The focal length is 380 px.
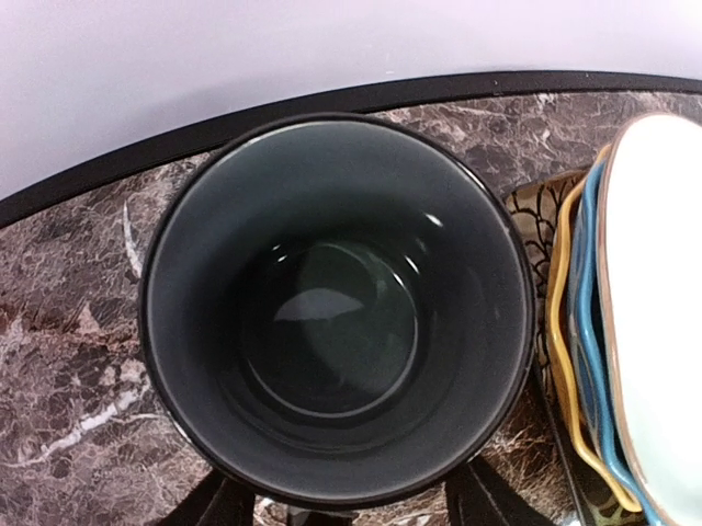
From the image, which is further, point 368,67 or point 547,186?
point 368,67

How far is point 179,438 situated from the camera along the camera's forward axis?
14.4cm

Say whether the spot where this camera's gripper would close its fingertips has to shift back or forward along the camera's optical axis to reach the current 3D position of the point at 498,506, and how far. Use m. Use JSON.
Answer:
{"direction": "back", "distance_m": 0.033}

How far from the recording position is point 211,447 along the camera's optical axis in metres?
0.068

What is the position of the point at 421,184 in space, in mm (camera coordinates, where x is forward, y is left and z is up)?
(95, -21, 21)

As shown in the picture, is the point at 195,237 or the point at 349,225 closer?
the point at 195,237

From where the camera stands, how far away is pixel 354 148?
9.3cm

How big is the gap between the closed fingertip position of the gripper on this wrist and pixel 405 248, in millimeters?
65

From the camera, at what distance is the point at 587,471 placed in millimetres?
124

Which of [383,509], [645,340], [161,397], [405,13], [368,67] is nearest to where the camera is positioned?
[161,397]

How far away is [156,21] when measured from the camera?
0.129 meters

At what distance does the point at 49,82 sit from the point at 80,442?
0.176 metres

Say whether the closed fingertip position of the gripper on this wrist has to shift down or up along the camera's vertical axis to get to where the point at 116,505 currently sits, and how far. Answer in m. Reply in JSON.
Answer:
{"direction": "down", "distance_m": 0.061}

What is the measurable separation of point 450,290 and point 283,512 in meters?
0.120

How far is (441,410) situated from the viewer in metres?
0.091

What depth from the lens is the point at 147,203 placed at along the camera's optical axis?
0.172 metres

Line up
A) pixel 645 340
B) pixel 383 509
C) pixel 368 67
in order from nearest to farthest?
pixel 645 340, pixel 383 509, pixel 368 67

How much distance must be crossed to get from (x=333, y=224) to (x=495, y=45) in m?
0.187

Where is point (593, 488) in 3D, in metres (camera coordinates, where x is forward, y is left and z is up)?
(0.126, -0.117, -0.104)

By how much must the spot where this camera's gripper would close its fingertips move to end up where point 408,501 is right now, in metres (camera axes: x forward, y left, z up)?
(0.050, -0.027, -0.051)

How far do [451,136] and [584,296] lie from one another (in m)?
0.120

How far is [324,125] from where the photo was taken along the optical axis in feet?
0.287

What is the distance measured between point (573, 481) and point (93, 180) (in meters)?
0.286

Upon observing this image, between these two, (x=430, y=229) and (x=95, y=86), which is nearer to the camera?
(x=430, y=229)

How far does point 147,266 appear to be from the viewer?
0.249 feet

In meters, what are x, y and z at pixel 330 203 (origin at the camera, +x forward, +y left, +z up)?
(0.108, 0.003, 0.018)

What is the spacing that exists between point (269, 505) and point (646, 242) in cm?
19.1
